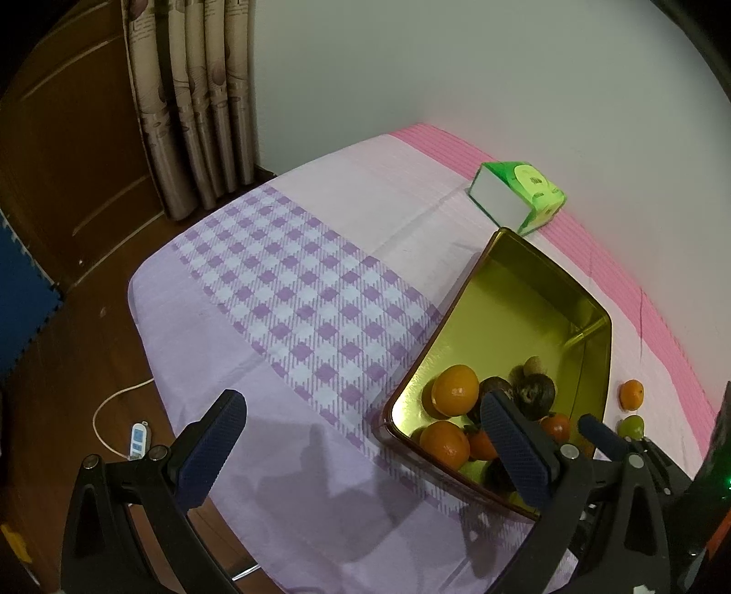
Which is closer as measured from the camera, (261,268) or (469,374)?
(469,374)

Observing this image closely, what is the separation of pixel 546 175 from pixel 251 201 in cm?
50.3

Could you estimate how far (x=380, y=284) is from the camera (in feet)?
0.84

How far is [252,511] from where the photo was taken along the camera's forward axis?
14.9 cm

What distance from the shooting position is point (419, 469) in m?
0.18

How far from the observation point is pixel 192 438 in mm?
70

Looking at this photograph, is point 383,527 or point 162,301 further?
point 162,301

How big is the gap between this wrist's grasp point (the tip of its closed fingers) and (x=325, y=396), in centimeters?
8.0

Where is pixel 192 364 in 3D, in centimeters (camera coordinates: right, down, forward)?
(-13.7, 4.3, 19.4)

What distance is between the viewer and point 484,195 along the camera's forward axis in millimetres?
338

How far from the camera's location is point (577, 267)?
0.34 meters

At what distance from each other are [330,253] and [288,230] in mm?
52

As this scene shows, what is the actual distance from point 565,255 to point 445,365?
0.30 metres

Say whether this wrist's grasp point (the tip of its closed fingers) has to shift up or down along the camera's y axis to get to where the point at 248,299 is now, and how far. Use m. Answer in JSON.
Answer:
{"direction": "up", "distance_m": 0.044}

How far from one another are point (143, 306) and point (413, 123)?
60.5cm

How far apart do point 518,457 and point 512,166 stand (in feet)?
1.27

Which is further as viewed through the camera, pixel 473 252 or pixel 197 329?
pixel 473 252

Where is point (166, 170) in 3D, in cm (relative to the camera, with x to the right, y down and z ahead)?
(-66.3, -47.2, 68.9)

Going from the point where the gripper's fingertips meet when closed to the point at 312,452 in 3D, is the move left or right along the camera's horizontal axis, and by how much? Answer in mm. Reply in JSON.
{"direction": "left", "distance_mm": 35}

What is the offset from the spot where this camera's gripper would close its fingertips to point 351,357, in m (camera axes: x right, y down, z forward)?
(-0.009, 0.002, 0.087)

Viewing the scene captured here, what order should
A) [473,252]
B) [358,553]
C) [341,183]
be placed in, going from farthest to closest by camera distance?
1. [341,183]
2. [473,252]
3. [358,553]

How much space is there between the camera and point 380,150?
0.39 metres

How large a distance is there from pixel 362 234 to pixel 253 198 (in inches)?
5.39

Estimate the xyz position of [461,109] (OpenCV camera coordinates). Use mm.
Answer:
(194, -397, 428)

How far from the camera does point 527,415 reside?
19.2 centimetres

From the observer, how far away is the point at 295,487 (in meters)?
0.16

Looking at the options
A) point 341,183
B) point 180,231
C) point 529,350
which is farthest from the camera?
point 180,231
